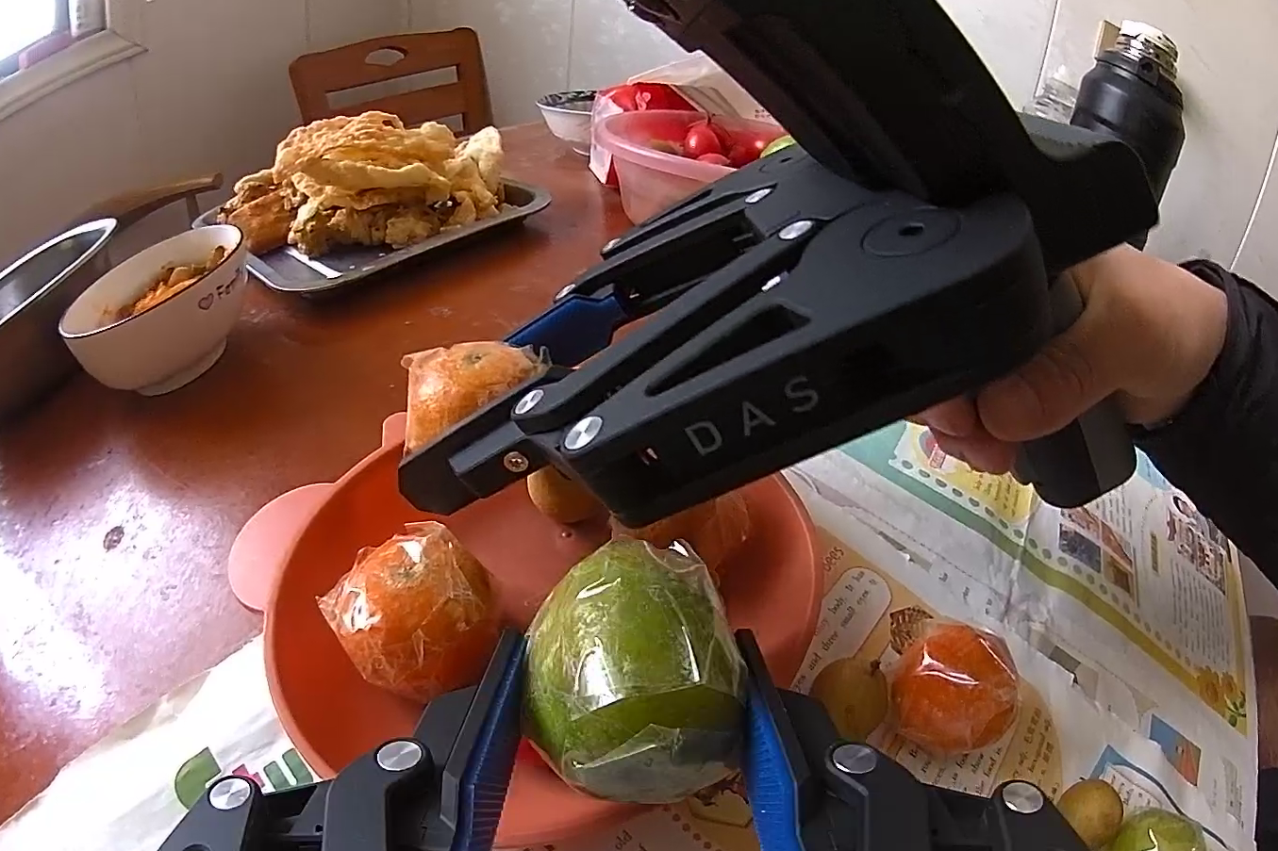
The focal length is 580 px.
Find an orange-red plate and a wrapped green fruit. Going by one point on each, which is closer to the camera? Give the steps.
Orange-red plate: at (323, 662), depth: about 13.2 cm
Wrapped green fruit: at (635, 662), depth: about 9.0 cm
Compare the depths: 9.0 < 13.2
Closer to the camera: wrapped green fruit
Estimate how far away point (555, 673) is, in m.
0.096
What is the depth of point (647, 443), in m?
0.085
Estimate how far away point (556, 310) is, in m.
0.156
